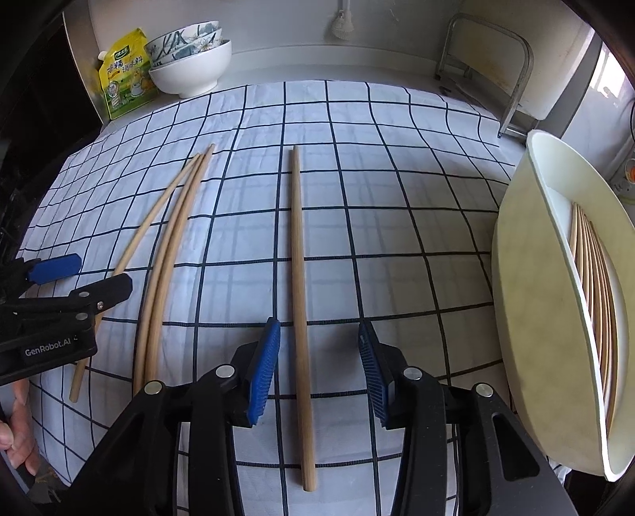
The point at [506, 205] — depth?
12 cm.
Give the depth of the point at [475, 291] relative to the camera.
Close to 14 cm.
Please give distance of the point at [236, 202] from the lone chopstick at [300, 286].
About 8 cm apart.
